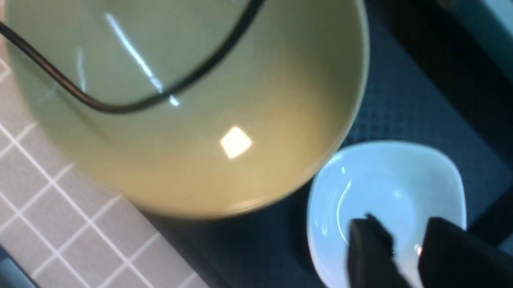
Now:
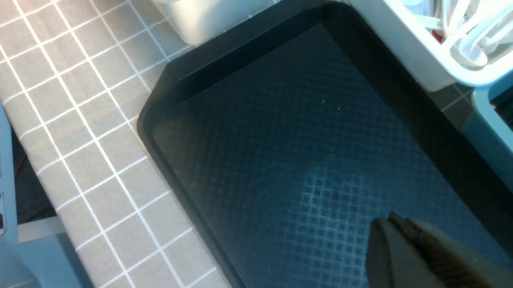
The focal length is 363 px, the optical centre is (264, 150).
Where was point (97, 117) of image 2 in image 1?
out of view
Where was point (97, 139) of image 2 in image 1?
out of view
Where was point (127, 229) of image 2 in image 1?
[45, 205]
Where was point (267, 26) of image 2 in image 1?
out of view
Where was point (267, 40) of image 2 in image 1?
out of view
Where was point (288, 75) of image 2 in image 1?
out of view
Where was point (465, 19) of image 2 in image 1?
out of view
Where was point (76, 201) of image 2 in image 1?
out of view
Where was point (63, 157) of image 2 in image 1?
out of view
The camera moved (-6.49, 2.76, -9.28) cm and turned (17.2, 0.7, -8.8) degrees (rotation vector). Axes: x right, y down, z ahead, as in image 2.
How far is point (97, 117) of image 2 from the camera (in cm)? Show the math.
Same point in image 1: out of view, so can't triangulate
Depth by eye ≈ 42.7 cm
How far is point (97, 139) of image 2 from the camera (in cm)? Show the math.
Same point in image 1: out of view, so can't triangulate
Depth by eye ≈ 42.0 cm
